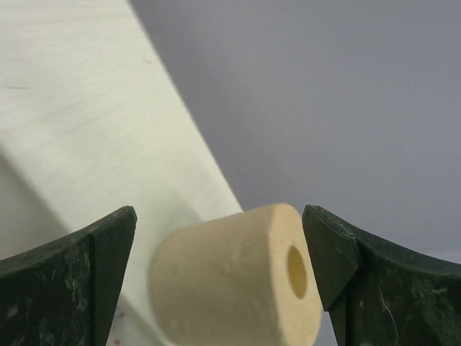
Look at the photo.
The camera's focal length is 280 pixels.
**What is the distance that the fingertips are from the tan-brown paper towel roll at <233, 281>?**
5.5 centimetres

